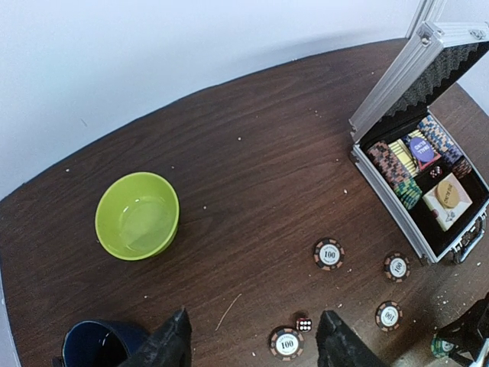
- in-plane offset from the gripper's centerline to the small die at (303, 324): 0.060 meters to the right / 0.171 meters down
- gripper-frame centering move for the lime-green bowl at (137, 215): 0.159 meters to the left / 0.079 meters down
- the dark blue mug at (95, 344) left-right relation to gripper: left
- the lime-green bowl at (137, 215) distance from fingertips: 0.283 meters
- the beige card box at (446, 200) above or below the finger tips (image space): above
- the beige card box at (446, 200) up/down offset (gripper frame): 0.056 meters down
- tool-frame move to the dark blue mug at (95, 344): 0.190 meters to the left / 0.178 meters down / 0.072 meters forward
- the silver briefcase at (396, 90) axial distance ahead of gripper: 0.200 meters
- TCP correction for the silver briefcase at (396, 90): 0.155 meters to the right / 0.089 meters up
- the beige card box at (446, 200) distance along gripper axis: 0.222 meters
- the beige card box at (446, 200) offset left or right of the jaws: 0.294 meters to the right
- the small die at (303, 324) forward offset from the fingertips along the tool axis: 0.123 meters
